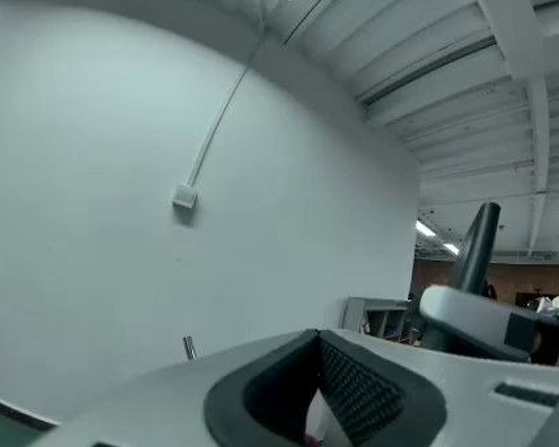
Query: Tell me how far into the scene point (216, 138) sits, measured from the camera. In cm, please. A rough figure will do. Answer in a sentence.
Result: Point (216, 138) appears at a camera distance of 96cm.
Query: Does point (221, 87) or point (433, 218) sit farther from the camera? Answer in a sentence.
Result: Between point (221, 87) and point (433, 218), the greater distance from the camera belongs to point (433, 218).
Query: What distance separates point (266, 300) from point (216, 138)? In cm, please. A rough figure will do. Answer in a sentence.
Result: In the real scene, point (266, 300) and point (216, 138) are separated by 86cm, point to point.
